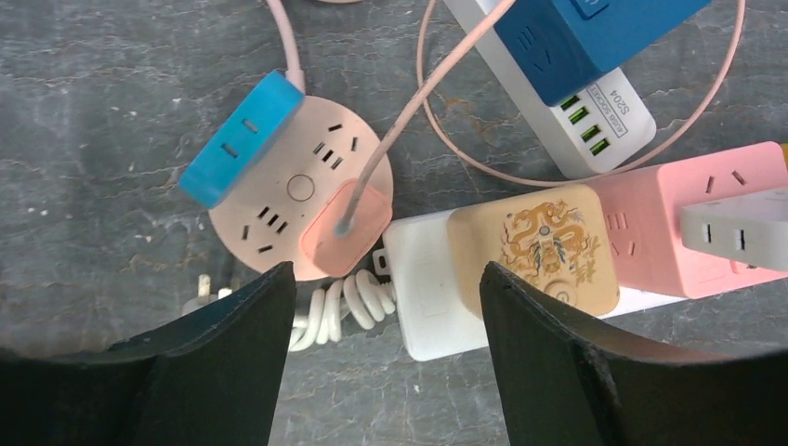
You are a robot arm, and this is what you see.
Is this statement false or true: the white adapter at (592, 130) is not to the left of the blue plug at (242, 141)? true
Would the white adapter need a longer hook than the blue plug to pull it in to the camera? yes
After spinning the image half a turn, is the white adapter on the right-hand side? no
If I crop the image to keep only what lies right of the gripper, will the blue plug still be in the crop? no
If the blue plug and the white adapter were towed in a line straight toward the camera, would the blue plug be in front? yes
